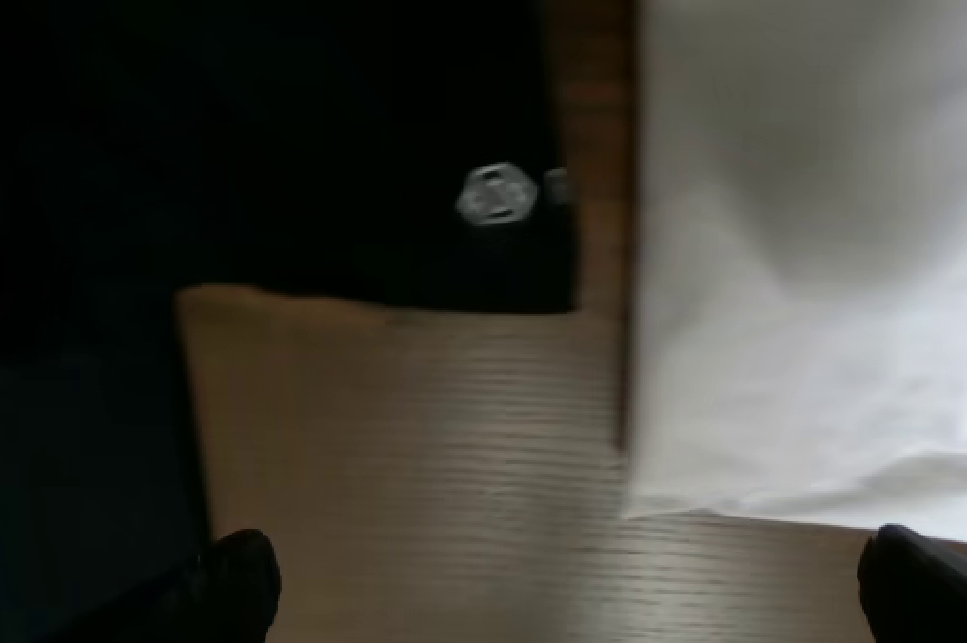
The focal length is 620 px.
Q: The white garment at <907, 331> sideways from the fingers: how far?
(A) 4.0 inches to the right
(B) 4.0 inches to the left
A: A
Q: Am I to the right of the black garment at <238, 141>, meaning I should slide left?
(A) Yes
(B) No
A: A
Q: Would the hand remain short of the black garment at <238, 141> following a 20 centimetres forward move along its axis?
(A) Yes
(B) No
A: B
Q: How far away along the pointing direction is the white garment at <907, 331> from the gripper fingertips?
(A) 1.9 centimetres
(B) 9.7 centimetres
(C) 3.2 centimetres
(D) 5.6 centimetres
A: B
